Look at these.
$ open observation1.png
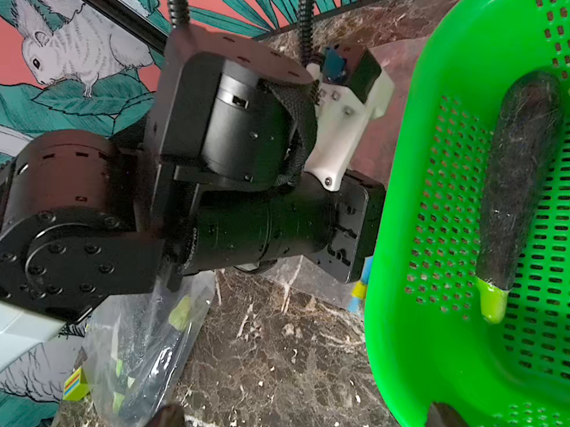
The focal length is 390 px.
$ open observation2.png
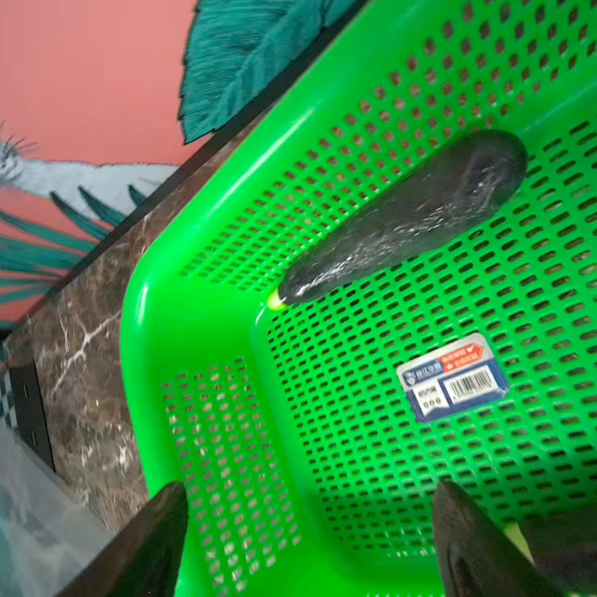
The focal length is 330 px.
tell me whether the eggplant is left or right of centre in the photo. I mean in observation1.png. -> right
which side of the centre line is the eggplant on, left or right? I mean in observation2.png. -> right
